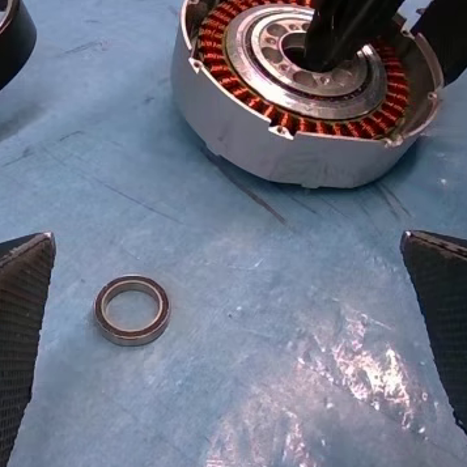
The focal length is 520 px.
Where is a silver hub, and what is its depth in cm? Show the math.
Position in the image: (266, 37)
Edge pixels: (233, 20), (374, 108)
Size in pixels = √((374 − 233)² + (108 − 20)²) = 166 px
Physical size ≈ 5.6 cm
Depth = focal length × physical size ÷ size in pixels = 520 × 5.6 ÷ 166 = 17.5 cm
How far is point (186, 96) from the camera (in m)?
0.17
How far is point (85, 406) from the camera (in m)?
0.12
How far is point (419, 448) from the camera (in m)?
0.12
